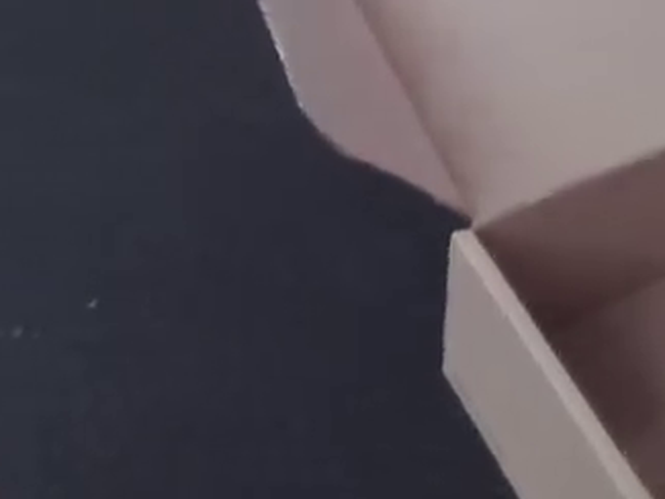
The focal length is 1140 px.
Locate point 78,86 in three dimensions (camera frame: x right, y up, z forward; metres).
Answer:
(-0.117, 0.075, 0.501)

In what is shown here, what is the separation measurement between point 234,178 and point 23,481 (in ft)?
0.51

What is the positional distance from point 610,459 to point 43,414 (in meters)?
0.21

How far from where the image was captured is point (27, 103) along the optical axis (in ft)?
1.63

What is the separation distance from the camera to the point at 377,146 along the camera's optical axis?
0.29 m

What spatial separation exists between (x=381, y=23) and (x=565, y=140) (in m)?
0.07

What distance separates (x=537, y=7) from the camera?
36.3 cm

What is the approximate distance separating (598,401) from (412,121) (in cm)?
13.1

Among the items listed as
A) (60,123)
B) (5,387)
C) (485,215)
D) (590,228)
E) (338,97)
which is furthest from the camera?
(60,123)

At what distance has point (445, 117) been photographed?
1.123 feet

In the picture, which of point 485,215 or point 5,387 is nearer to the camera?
point 485,215

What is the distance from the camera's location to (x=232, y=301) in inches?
16.94

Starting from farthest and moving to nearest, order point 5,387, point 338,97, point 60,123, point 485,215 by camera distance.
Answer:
point 60,123 → point 5,387 → point 485,215 → point 338,97

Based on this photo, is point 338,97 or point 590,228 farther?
point 590,228

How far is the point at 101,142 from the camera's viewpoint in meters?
0.48

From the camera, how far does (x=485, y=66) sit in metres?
0.35

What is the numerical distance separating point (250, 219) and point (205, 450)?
0.10 metres

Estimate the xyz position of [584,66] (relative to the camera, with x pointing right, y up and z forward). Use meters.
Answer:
(0.080, 0.059, 0.354)

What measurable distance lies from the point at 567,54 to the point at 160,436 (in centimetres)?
19.4

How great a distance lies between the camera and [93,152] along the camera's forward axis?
1.568 ft

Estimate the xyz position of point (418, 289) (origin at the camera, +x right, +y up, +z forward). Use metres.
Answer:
(0.033, -0.015, 0.429)

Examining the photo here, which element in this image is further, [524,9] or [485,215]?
[524,9]

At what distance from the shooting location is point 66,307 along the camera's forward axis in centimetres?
43.2
